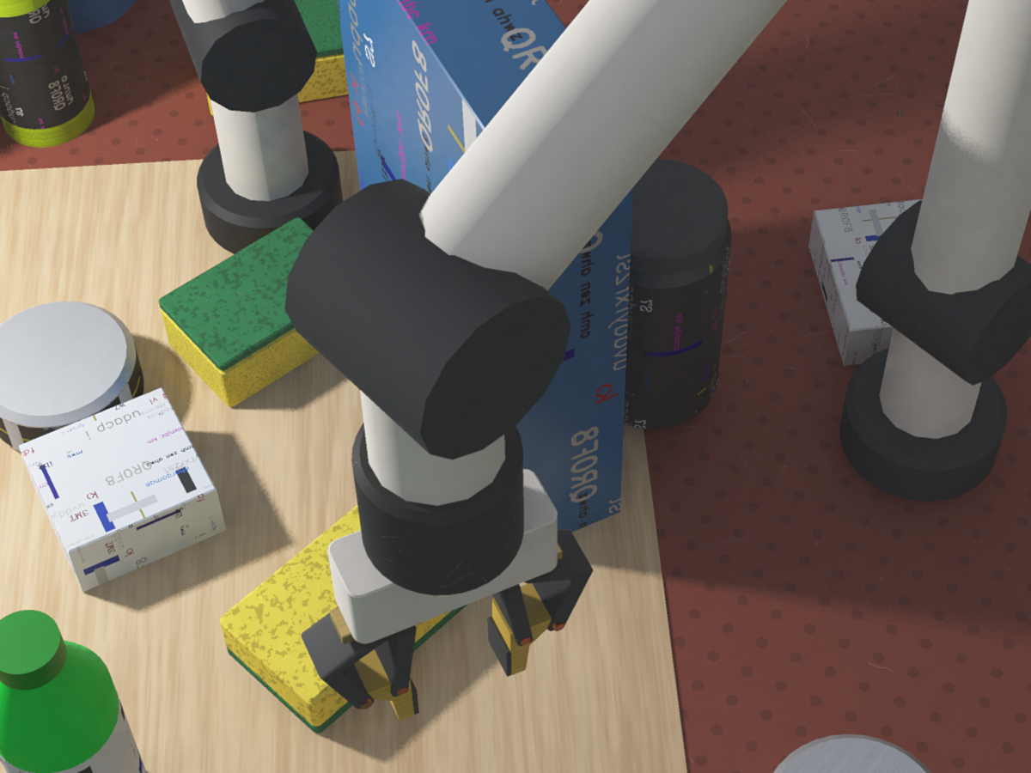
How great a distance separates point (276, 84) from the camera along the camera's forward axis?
1.018 m

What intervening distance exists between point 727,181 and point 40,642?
528 mm

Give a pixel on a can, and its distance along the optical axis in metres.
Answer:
(63, 368), 1.024 metres

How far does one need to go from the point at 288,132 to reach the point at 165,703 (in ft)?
1.049

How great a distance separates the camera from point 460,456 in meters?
0.625

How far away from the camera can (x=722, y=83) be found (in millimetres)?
1198

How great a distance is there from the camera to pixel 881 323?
1.039m

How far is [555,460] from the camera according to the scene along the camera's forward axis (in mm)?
940

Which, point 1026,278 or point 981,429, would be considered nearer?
point 1026,278

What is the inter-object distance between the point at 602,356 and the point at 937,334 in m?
0.158

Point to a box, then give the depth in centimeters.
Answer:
(123, 489), 97.3 centimeters

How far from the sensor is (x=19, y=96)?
1144 millimetres

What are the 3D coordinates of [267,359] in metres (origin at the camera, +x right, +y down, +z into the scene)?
(-0.132, -0.014, 1.042)

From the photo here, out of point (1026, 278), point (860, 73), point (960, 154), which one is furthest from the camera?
point (860, 73)

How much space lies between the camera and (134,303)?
109.7cm

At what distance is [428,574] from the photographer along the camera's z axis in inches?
27.18

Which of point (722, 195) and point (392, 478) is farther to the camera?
point (722, 195)

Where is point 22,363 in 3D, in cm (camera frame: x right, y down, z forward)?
(-25.8, -1.2, 102.7)

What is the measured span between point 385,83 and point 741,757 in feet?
1.164
